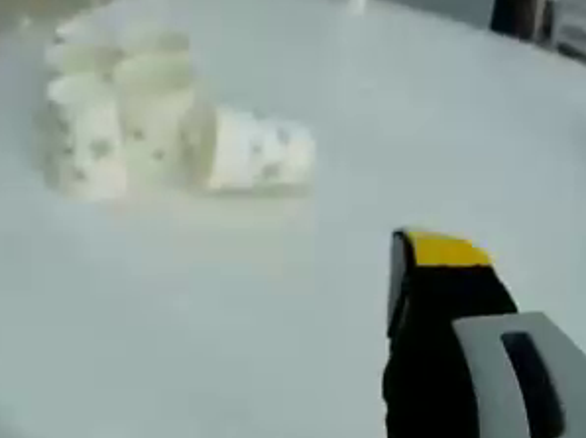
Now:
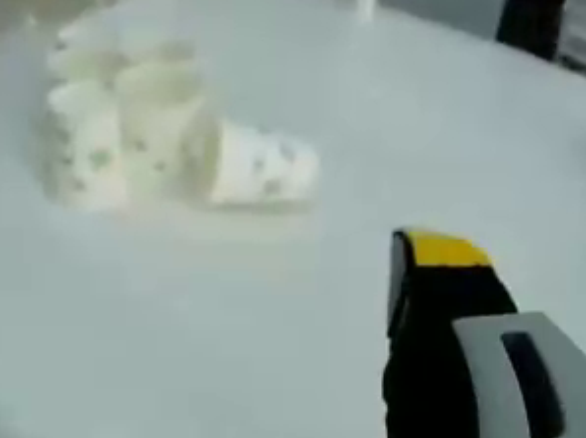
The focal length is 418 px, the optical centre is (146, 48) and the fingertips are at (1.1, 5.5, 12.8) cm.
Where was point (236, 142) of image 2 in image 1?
[234, 128]
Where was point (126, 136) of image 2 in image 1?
[125, 126]
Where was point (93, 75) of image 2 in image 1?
[91, 68]
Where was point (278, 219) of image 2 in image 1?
[275, 202]
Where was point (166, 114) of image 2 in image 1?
[163, 103]
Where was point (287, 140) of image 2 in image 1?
[284, 124]
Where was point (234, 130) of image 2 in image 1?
[231, 116]
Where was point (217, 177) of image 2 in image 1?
[214, 165]
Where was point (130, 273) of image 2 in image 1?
[131, 260]
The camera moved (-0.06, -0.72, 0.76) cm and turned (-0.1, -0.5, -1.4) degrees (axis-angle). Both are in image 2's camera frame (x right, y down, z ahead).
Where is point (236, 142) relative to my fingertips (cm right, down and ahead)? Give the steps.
Match in image 1: (234, 128)
Lens distortion: too large to triangulate
Depth ≈ 29.5 cm
Right of the camera ≈ 6.6 cm
Down from the camera ≈ 6.8 cm
Offset = (right, down, depth) - fingertips = (6.6, 6.8, 29.5) - (1.1, 5.5, 12.8) = (5.5, 1.3, 16.7) cm
Between the fingers? no
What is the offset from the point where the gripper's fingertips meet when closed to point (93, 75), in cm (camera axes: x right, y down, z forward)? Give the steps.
Match in image 1: (91, 68)
Lens distortion: small
Without the rotation = (91, 68) rotated by (0.1, 0.5, 1.4) degrees = (94, 66)
Disparity in y = 66 - 75 = -9 px, too small to triangulate
Depth ≈ 35.0 cm
Right of the camera = (x - centre x) × depth / focal length = (93 - 146) × 35.0 / 418 = -4.4 cm
Down from the camera = (y - centre y) × depth / focal length = (75 - 48) × 35.0 / 418 = 2.3 cm
Offset = (right, down, depth) - fingertips = (-4.4, 2.3, 35.0) - (1.1, 5.5, 12.8) = (-5.5, -3.2, 22.2) cm
Between the fingers? no
